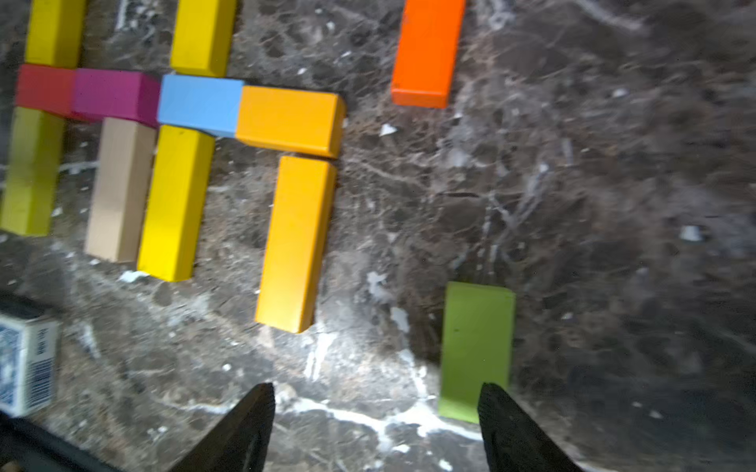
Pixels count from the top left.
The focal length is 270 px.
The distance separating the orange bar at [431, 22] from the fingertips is 15.9 cm.
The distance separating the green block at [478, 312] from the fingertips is 6.2 cm.
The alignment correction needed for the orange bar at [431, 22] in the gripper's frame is 2.7 cm to the right and 12.0 cm up.
